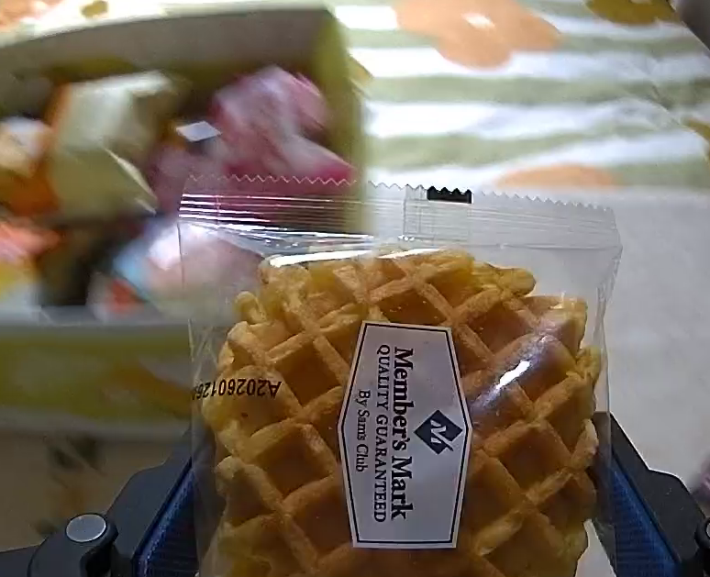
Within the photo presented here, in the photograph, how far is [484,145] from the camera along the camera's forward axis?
0.754 m

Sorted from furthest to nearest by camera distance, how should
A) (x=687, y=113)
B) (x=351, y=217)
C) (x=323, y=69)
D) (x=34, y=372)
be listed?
(x=687, y=113), (x=323, y=69), (x=34, y=372), (x=351, y=217)

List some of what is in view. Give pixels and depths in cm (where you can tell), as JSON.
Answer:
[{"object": "white round table", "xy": [683, 316], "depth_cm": 34.0}, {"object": "clear-wrapped waffle", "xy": [403, 471]}]

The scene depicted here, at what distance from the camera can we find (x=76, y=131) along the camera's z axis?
309 millimetres

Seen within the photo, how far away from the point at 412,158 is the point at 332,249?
0.664 m

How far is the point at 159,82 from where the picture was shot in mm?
356

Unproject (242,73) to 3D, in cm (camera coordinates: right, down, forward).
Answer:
(-8.6, -15.9, 39.7)

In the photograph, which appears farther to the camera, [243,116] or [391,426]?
[243,116]

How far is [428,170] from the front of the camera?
0.722 metres

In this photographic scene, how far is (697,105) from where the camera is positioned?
0.807 meters

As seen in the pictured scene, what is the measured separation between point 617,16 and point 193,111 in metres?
0.990

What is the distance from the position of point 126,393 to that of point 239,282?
0.601 ft

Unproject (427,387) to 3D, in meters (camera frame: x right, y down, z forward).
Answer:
(0.011, 0.015, 0.087)

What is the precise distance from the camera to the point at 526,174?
69.8 centimetres

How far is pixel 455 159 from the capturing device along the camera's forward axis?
0.737 metres

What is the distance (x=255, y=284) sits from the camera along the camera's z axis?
0.100 m

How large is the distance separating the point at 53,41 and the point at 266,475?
1.385 feet

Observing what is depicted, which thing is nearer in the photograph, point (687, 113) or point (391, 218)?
point (391, 218)
